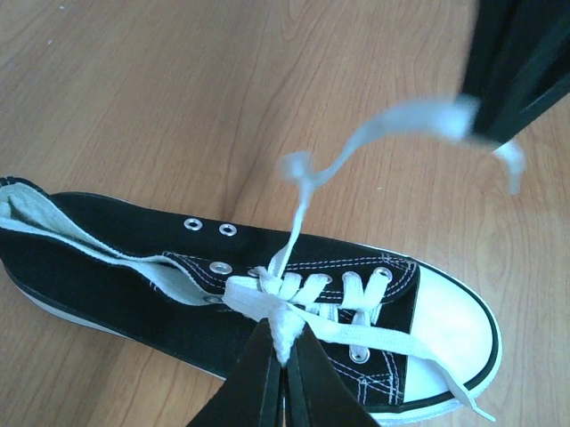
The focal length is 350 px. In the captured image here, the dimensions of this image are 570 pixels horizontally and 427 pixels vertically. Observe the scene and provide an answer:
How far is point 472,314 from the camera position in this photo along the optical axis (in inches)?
6.93

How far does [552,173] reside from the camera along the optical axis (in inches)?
10.92

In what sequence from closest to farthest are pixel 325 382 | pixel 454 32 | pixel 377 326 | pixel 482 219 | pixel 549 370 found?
pixel 325 382, pixel 377 326, pixel 549 370, pixel 482 219, pixel 454 32

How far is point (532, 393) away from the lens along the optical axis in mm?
205

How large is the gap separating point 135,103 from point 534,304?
0.302 meters

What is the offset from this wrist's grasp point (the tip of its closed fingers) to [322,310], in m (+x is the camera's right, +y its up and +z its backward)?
(0.018, -0.009, -0.063)

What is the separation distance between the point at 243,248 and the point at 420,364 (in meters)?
0.101

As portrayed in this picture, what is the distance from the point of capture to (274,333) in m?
0.078

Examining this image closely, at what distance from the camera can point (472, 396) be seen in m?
0.166

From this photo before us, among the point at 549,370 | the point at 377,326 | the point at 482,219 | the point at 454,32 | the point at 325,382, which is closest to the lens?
the point at 325,382

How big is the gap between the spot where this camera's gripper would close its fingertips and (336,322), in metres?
0.069

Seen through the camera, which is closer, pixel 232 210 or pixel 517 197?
pixel 232 210

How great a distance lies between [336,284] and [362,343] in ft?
0.095

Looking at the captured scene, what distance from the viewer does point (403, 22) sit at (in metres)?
0.321

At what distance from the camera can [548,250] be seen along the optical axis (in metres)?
0.247

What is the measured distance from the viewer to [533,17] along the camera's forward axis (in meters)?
0.091

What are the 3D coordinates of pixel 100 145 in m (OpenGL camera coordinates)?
(-0.117, 0.045, -0.224)

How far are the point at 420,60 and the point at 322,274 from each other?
0.771 ft

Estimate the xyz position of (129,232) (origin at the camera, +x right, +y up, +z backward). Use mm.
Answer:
(-71, -8, -163)

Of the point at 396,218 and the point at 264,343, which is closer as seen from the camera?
the point at 264,343

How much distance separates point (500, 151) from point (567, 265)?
97 mm

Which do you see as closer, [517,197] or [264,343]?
[264,343]

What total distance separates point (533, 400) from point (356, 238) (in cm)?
13.9

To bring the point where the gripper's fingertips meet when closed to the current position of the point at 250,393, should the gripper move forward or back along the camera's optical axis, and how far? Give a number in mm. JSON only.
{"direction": "back", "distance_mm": 37}

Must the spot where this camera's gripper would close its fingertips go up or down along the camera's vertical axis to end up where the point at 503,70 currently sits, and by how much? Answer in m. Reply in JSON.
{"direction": "up", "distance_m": 0.076}

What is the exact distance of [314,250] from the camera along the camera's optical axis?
0.183 metres

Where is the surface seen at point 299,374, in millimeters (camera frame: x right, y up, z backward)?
(3, -30, -66)
